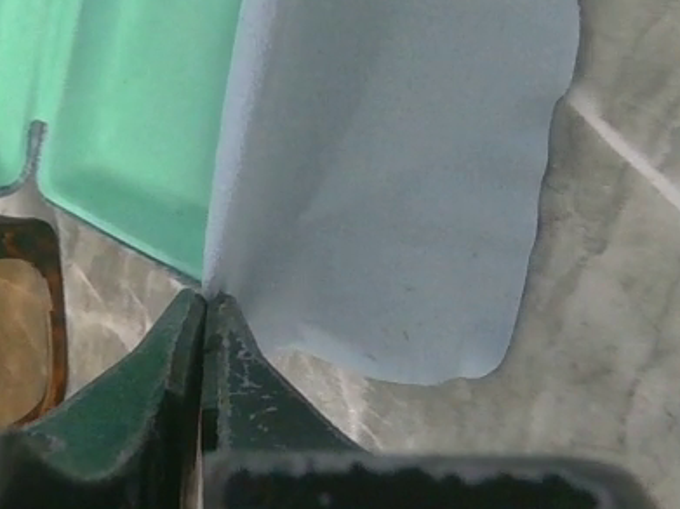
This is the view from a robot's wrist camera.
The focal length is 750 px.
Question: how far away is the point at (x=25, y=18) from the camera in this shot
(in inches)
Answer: The depth is 6.8 inches.

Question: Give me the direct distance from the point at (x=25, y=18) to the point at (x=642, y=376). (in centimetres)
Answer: 15.6 centimetres

